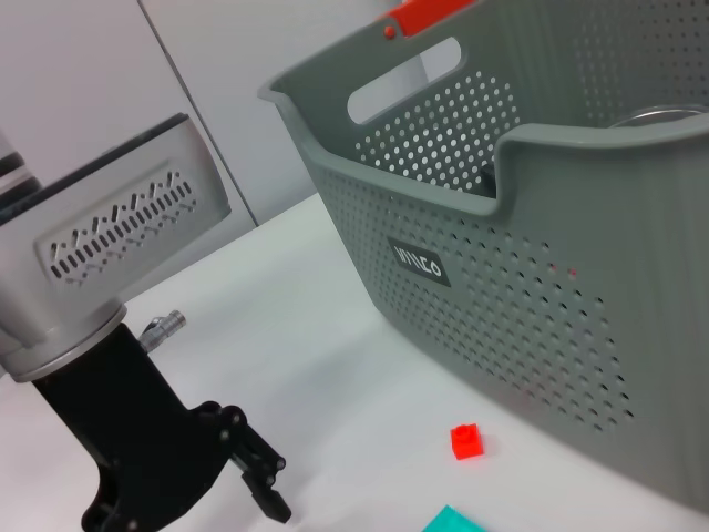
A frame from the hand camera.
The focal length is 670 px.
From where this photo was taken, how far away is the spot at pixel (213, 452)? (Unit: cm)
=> 32.7 centimetres
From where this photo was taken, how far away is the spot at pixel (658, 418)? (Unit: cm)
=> 26.8 centimetres
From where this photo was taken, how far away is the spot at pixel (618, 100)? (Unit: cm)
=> 52.3 centimetres
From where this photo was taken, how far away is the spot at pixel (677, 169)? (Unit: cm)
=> 19.5 centimetres
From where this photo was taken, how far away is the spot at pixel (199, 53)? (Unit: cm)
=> 72.2 centimetres
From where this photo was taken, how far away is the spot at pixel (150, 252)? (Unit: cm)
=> 28.2 centimetres
